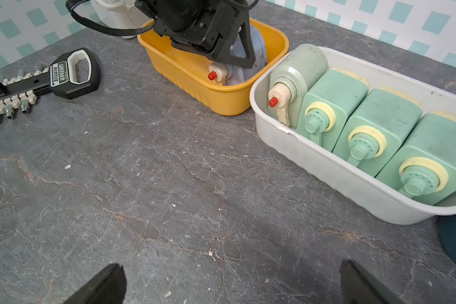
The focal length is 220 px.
Input: How much do the fingers need to go left or right to get in line with the white storage box at (392, 207)?
1: right by 16 centimetres 2: left by 16 centimetres
Output: 1
Input: How far forward of the tool tip is the white storage box at (392, 207), along the tool axis?
1: 7 centimetres 2: 11 centimetres
Output: 2
